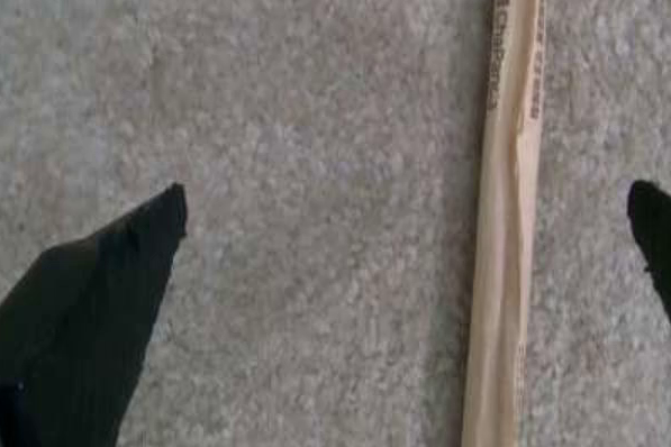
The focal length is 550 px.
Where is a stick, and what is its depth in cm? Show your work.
Position in the image: (517, 58)
Opposite edges: (481, 180), (535, 184)
Span in pixels = √((535 − 481)² + (184 − 180)²) = 54 px
Real span ≈ 1.5 cm
Distance = focal length × real span ÷ span in pixels = 550 × 1.5 ÷ 54 = 15.3 cm
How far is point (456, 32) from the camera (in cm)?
16.0
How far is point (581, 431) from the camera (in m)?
0.151
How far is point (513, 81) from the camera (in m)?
0.149
